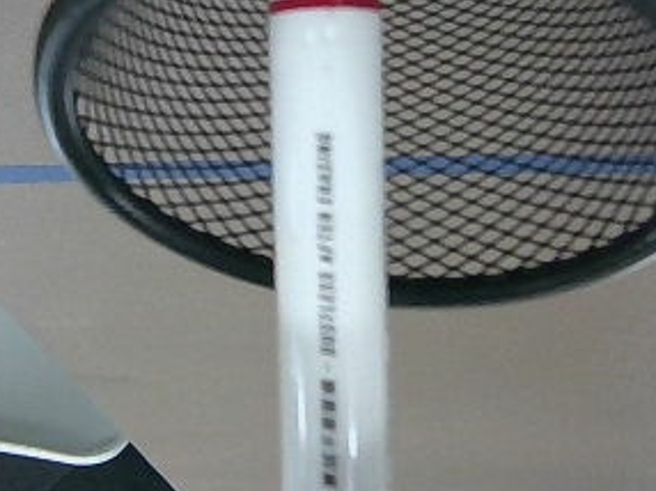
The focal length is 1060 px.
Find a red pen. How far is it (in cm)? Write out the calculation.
Location: (333, 336)
Opposite edges: (277, 316), (385, 314)
Size in pixels = sqrt((385 - 277)^2 + (316 - 314)^2) = 108 px
Physical size ≈ 1.3 cm
Distance from the camera = focal length * physical size / size in pixels = 1060 * 1.3 / 108 = 12.8 cm
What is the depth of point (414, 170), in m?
0.191
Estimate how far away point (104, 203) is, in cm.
16.3
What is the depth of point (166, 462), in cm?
61.5
